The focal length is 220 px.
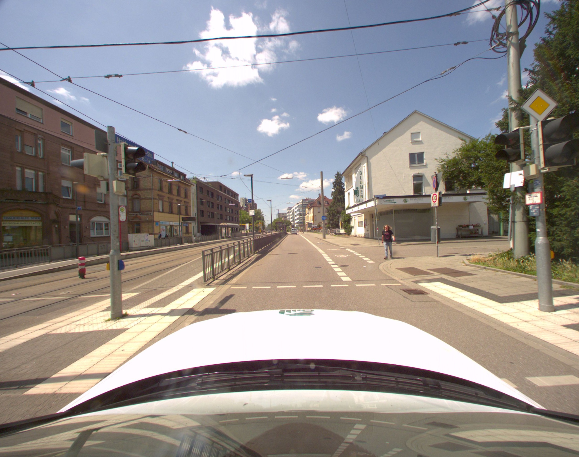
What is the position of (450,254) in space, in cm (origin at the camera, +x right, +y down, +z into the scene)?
(714, 120, 982)

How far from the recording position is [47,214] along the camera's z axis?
19105 millimetres

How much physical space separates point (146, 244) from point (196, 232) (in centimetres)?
3425

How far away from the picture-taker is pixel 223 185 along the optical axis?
72635 mm

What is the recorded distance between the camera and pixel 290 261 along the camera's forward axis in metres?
9.82

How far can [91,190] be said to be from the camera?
2490cm

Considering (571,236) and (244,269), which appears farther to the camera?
(244,269)

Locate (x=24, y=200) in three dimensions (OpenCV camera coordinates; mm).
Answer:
(-22548, -2230, 18174)

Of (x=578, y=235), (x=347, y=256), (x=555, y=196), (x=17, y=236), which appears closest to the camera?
(x=578, y=235)

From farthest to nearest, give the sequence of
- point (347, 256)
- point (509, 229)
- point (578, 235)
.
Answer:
point (347, 256) > point (509, 229) > point (578, 235)

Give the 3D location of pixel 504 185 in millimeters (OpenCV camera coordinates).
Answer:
(6428, -1263, 6584)

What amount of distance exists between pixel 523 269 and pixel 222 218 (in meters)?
71.5

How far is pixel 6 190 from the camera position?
17.5m

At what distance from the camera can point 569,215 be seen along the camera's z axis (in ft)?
17.2

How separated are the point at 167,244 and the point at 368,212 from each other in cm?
2247

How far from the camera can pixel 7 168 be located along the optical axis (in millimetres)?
17732

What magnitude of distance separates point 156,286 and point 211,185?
67094 millimetres

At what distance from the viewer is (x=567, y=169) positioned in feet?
18.1

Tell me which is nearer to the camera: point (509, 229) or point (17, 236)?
point (509, 229)

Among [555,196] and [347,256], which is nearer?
[555,196]

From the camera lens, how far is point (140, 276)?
828 centimetres

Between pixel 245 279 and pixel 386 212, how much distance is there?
2184cm

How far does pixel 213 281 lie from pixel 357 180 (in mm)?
22804
